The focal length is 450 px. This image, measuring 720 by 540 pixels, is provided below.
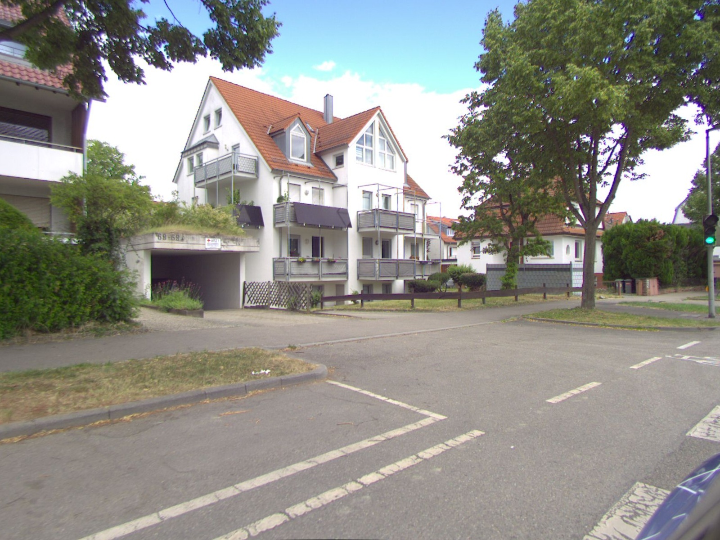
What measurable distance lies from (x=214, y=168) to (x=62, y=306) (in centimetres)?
1814

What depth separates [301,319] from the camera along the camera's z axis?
12.1 metres

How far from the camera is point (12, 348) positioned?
6614 millimetres

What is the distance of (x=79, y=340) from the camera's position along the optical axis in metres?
7.34

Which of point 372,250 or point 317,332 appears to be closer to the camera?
point 317,332

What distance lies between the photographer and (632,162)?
661 inches

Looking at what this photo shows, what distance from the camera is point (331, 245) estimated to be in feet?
86.3

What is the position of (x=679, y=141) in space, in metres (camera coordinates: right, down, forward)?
(11.37, -4.41, 16.64)

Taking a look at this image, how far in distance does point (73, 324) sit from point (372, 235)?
20.4 metres

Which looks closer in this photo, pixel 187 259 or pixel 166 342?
pixel 166 342

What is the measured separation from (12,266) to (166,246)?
759cm

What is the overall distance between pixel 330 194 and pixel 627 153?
15.4 meters

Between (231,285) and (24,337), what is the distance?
11.1m

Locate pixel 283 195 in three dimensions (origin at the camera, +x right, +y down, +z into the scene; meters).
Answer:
(-4.01, -3.75, 23.07)

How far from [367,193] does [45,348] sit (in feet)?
72.1

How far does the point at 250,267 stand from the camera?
81.2 feet

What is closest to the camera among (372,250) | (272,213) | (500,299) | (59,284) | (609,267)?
(59,284)

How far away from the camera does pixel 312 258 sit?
77.1 feet

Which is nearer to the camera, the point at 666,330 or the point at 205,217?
the point at 666,330

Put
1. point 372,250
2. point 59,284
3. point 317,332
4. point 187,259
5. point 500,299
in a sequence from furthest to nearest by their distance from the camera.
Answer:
point 372,250, point 187,259, point 500,299, point 317,332, point 59,284

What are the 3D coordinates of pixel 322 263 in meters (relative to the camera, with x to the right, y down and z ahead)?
(-2.04, -0.35, 24.06)

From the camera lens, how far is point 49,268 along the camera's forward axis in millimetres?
7571

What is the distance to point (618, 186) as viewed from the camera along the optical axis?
583 inches
